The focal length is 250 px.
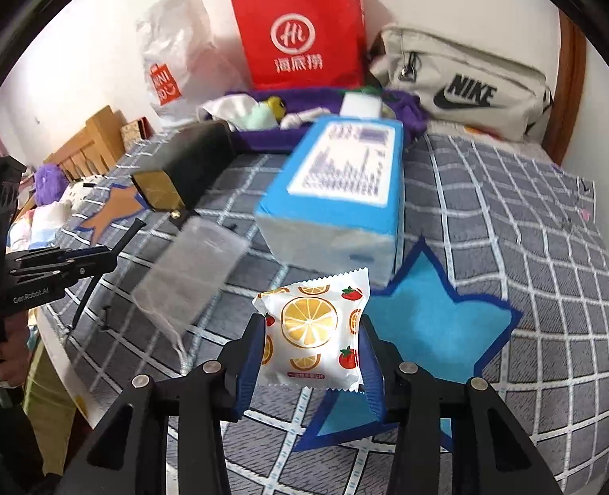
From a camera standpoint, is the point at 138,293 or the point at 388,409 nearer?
the point at 388,409

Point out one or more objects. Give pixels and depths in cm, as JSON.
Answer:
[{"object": "blue tissue pack", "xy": [337, 195], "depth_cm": 14.7}, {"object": "fruit-printed snack packet", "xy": [311, 326], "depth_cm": 10.9}]

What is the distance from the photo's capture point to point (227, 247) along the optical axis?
0.208 m

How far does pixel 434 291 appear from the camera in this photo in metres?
0.153

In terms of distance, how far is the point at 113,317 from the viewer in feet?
0.577

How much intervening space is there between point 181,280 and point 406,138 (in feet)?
0.861

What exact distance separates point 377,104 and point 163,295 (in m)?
0.318

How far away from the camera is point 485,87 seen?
25.8cm

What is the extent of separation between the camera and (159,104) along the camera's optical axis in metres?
0.428

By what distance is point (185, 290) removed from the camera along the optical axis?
18.5cm

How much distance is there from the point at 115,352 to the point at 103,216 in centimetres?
26.1

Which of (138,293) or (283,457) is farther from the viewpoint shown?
(138,293)

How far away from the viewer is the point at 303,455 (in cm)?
10.0

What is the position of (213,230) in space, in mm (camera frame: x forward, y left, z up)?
(226, 88, 17)

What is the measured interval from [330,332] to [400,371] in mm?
41

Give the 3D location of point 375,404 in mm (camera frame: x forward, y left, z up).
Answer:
(68, -24, -53)

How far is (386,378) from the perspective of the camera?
69mm

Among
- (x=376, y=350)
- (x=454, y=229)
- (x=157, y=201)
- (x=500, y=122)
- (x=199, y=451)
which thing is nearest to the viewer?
(x=199, y=451)
